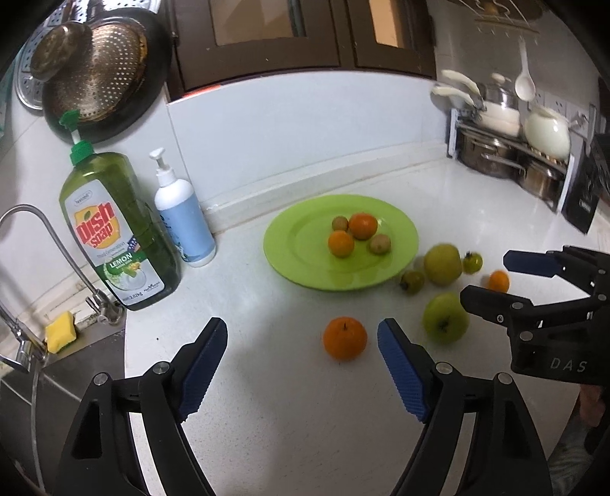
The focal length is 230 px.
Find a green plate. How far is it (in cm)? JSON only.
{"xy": [295, 247], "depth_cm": 33.7}
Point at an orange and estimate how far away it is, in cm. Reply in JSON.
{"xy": [344, 340], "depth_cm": 19.0}
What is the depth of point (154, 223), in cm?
27.8
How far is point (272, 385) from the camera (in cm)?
19.7
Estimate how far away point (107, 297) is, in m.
0.283
